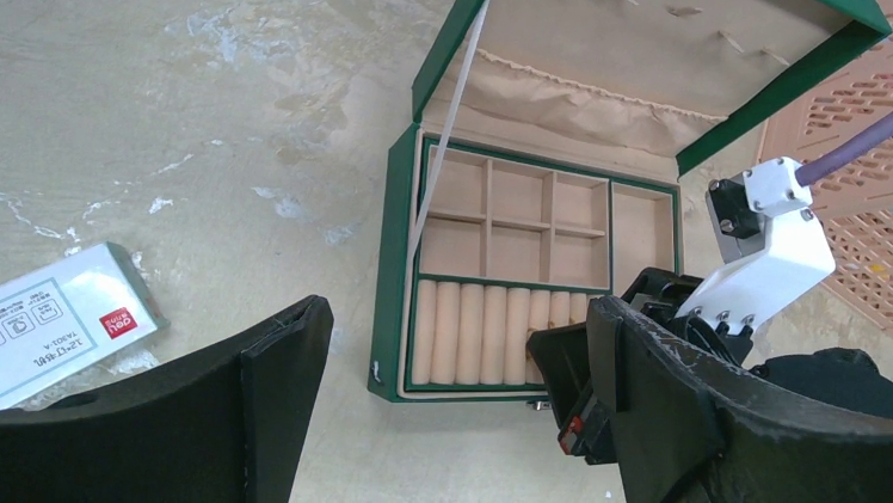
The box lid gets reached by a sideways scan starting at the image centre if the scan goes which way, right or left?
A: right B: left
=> A
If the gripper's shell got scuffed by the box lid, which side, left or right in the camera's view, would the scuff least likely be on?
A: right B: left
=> B
